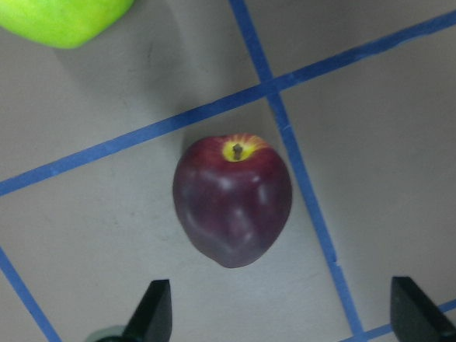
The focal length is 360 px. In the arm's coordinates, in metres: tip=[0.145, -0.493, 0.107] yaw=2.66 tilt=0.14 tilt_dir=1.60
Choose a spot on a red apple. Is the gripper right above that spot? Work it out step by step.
Red apple: pixel (231, 186)
Where the gripper would land: (264, 227)
Offset right in the picture ≈ -0.018 m
Offset up in the picture ≈ 0.027 m
Picture right, in the arm's axes = (cos(yaw), sin(yaw)) = (cos(2.66), sin(2.66)) = (-0.886, 0.463)
Picture up, in the arm's axes = (-sin(yaw), cos(yaw)) = (-0.463, -0.886)
Move = offset right · picture right + offset up · picture up = -0.018 · (-0.886, 0.463) + 0.027 · (-0.463, -0.886) = (0.003, -0.032) m
New position = tip + move = (0.145, -0.493) + (0.003, -0.032) = (0.148, -0.525) m
Distance to move = √(0.003² + (-0.032)²) = 0.032 m
Lined up (within 0.02 m)? 0.032 ≥ 0.02, so no
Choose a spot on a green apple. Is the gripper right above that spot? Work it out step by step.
Green apple: pixel (59, 8)
Where the gripper would land: (264, 227)
Offset right in the picture ≈ -0.101 m
Offset up in the picture ≈ 0.126 m
Picture right, in the arm's axes = (cos(yaw), sin(yaw)) = (cos(2.66), sin(2.66)) = (-0.886, 0.463)
Picture up, in the arm's axes = (-sin(yaw), cos(yaw)) = (-0.463, -0.886)
Move = offset right · picture right + offset up · picture up = -0.101 · (-0.886, 0.463) + 0.126 · (-0.463, -0.886) = (0.031, -0.158) m
New position = tip + move = (0.145, -0.493) + (0.031, -0.158) = (0.176, -0.651) m
Distance to move = √(0.031² + (-0.158)²) = 0.161 m
Lined up (within 0.02 m)? 0.161 ≥ 0.02, so no
